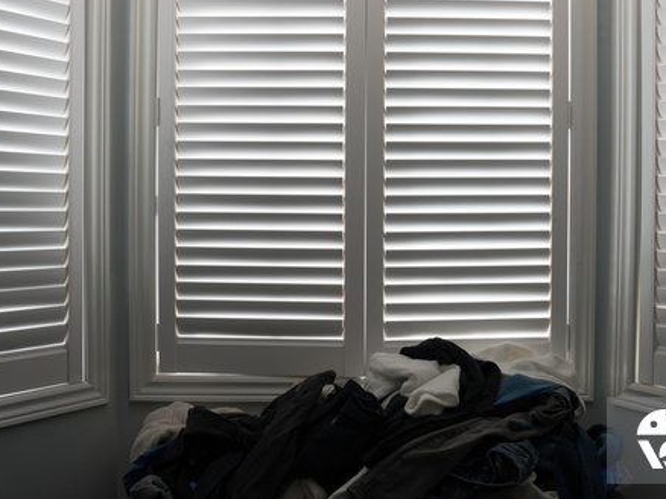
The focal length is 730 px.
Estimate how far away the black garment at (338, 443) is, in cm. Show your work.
Opposite edges: (354, 380), (300, 479)
Physical span ≈ 26.4 cm
Span in the image = √((354 - 300)² + (479 - 380)²) = 113 px
Depth = focal length × physical span / span in the image = 730 × 26.4 / 113 = 170.5 cm
